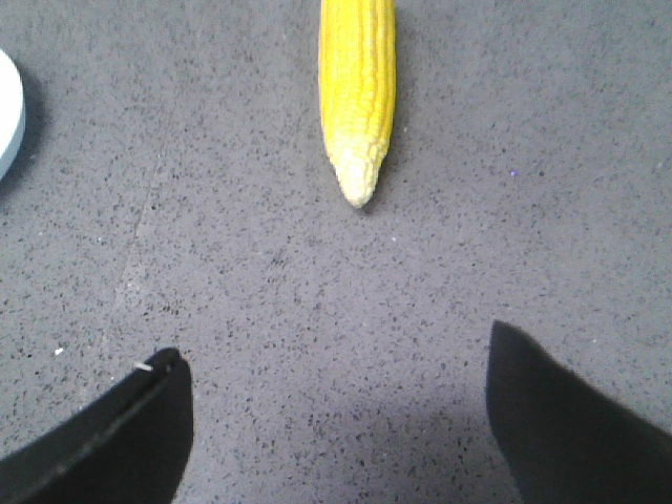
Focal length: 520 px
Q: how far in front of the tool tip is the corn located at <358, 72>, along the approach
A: 21.8 centimeters
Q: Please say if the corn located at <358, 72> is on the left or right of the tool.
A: right
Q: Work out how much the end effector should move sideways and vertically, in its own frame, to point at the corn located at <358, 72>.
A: 1.0 centimeters to the right and 5.6 centimeters up
